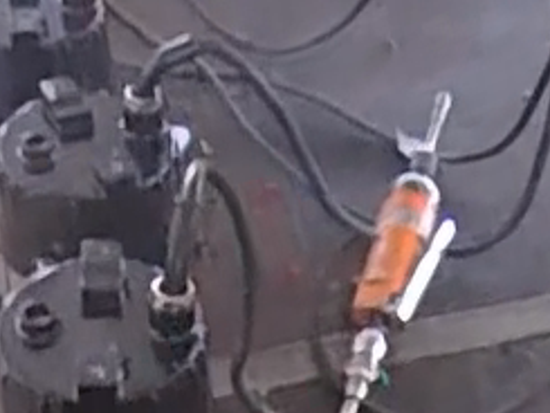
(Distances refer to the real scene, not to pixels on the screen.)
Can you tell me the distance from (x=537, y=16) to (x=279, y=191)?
33.2 centimetres

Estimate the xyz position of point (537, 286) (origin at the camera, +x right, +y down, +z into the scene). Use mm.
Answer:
(187, 57, 888)

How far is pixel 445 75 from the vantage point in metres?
1.121

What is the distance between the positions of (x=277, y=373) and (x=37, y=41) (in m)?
0.272

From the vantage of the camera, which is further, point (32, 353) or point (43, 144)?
point (43, 144)

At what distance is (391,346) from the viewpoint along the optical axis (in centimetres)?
82.7

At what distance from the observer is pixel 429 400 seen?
80.6cm

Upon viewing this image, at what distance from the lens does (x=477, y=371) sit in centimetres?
82.4

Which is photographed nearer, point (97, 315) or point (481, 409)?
point (97, 315)

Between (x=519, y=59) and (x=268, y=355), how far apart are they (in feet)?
1.397

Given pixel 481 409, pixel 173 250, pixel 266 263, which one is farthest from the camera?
pixel 266 263

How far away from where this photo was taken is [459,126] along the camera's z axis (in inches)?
39.41

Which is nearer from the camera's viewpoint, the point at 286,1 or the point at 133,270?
the point at 133,270

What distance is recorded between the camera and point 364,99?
1.046m

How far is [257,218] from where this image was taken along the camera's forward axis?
0.921 metres

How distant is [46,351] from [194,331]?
6.1 cm

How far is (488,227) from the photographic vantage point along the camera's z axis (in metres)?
0.880

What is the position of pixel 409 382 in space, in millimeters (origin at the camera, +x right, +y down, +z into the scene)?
(88, 115, 818)

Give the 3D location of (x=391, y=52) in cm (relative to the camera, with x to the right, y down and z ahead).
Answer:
(10.3, -13.6, 111.8)

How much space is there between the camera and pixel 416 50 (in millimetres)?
1126

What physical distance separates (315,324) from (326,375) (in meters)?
0.040

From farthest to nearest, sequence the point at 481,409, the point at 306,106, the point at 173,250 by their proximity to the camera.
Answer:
the point at 306,106 → the point at 481,409 → the point at 173,250

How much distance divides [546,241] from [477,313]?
0.079 metres
